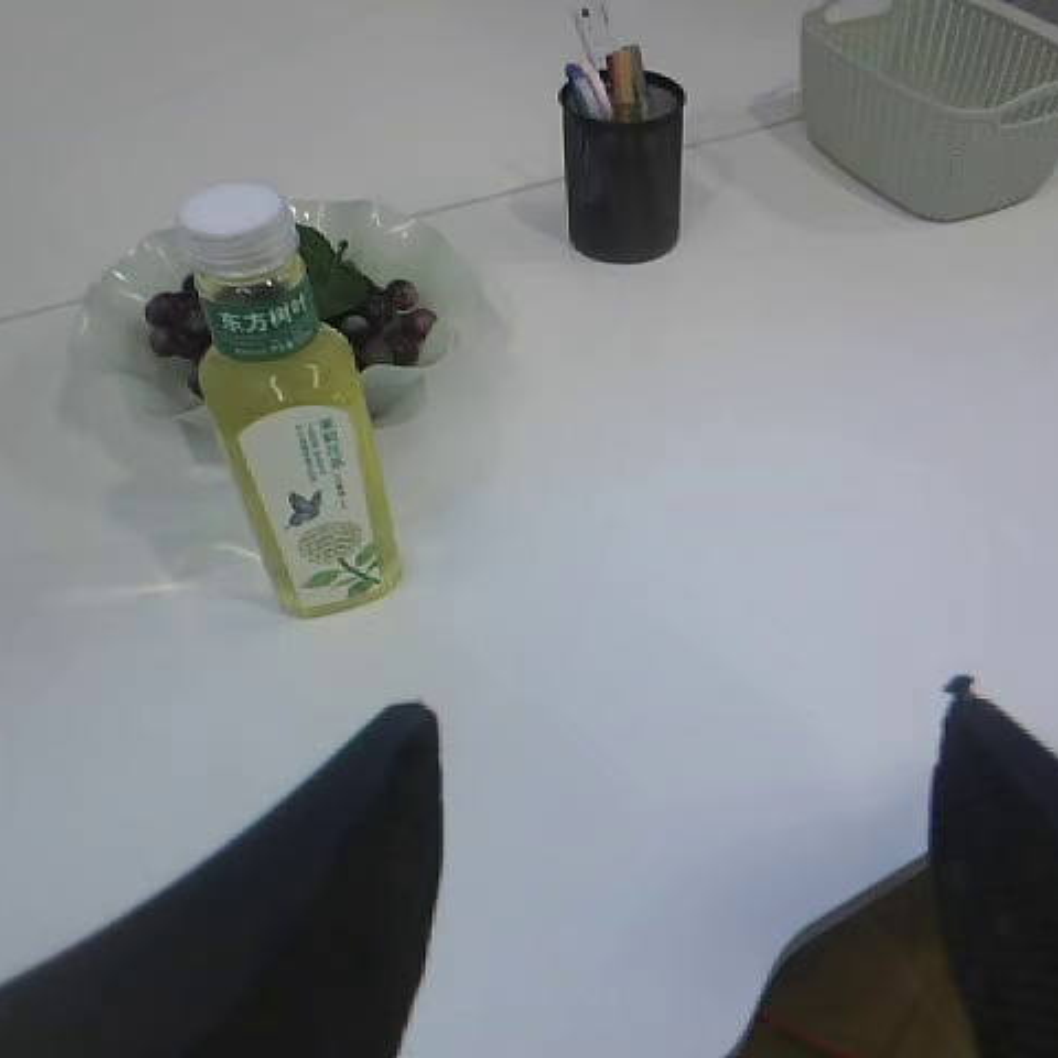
1. If the image is read out row by row starting from the top, is the white cap near (x=236, y=225) reached after the bottle near (x=281, y=384)?
no
2. If the photo is trimmed a little at a time from the bottom, which of the white cap near (x=236, y=225) or the bottle near (x=281, y=384) gets cut off first?
the bottle
